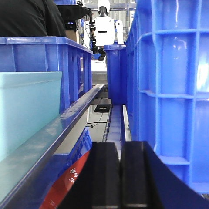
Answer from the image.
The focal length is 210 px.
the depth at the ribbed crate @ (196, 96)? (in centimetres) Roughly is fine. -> ~18 cm
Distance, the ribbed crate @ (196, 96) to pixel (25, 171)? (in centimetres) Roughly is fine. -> ~18 cm
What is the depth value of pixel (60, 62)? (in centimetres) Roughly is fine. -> ~47 cm
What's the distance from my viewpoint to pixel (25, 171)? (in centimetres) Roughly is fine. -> ~22 cm
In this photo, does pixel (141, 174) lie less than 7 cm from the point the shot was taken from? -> no
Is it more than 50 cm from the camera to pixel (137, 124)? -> no
